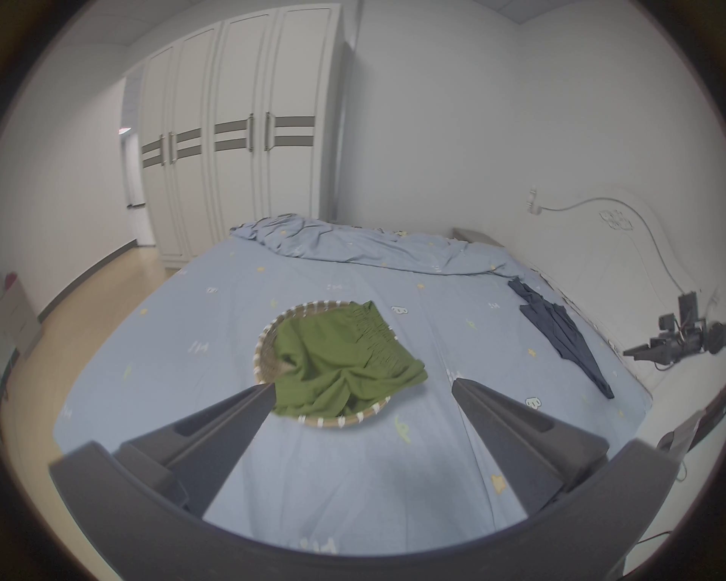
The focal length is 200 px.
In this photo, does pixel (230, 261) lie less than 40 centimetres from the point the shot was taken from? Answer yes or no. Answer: No
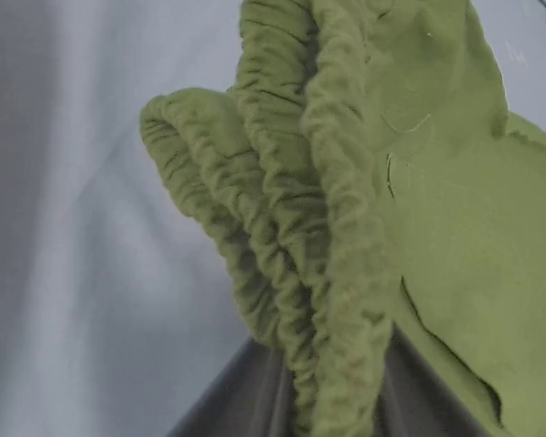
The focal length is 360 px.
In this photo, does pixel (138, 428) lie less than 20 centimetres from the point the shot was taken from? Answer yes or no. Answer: Yes
